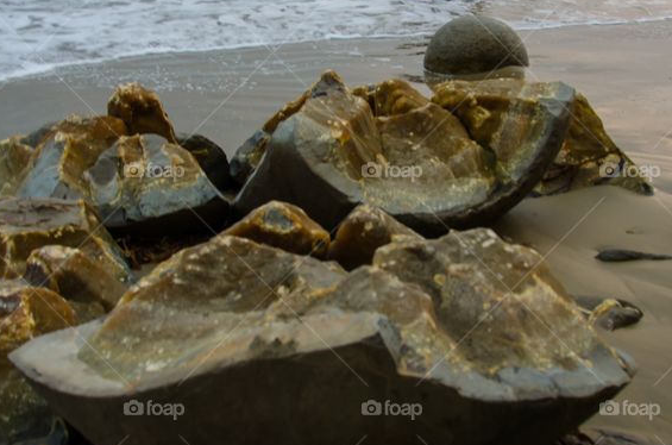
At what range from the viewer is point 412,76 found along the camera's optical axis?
277 inches

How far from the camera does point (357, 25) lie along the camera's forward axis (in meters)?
9.18

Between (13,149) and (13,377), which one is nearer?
(13,377)

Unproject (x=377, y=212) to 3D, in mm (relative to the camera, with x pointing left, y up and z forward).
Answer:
(-124, 30, 2701)

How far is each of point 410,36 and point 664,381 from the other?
6.43m

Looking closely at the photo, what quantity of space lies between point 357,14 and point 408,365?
8229 millimetres

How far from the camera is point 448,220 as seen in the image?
3667 millimetres

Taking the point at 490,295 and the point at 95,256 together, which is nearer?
the point at 490,295

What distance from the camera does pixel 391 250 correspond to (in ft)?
7.96

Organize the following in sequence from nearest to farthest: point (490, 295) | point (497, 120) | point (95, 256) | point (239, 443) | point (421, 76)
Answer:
point (239, 443)
point (490, 295)
point (95, 256)
point (497, 120)
point (421, 76)

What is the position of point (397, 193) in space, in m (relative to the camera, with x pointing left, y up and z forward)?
(-0.25, 0.12, 3.66)

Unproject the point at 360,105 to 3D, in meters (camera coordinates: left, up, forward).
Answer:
(-0.11, 0.51, 3.93)

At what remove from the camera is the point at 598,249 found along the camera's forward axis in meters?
3.83

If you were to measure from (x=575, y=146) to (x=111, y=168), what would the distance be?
226 centimetres

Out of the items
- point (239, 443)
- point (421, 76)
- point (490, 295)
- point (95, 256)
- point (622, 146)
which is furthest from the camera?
point (421, 76)

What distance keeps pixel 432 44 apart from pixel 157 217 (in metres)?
3.94

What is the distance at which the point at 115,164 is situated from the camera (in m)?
4.06

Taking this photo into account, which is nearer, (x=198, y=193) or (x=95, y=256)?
(x=95, y=256)

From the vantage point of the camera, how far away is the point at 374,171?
3.72 metres

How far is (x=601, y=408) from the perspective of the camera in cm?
251

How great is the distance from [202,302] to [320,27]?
7.01m

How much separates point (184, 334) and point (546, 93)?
2291mm

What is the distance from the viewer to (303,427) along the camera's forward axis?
1.90m
